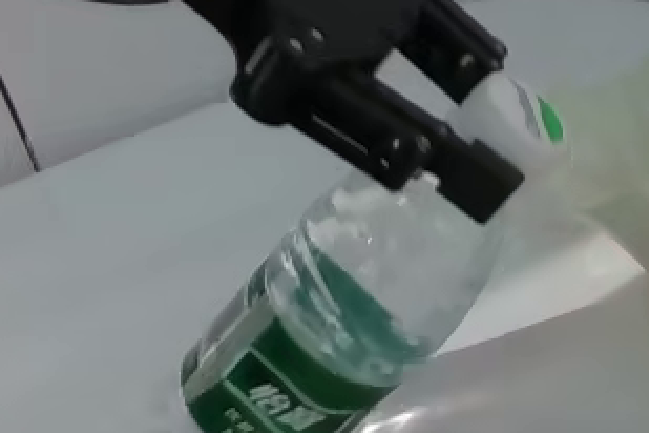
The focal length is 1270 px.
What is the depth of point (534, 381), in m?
0.474
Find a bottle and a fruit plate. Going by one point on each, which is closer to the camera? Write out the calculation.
Bottle: pixel (364, 291), depth ~ 37.0 cm
Fruit plate: pixel (635, 122), depth ~ 58.6 cm
Comparison: 37.0 < 58.6
Answer: bottle
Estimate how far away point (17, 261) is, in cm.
71.9
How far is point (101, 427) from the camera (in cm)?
52.3
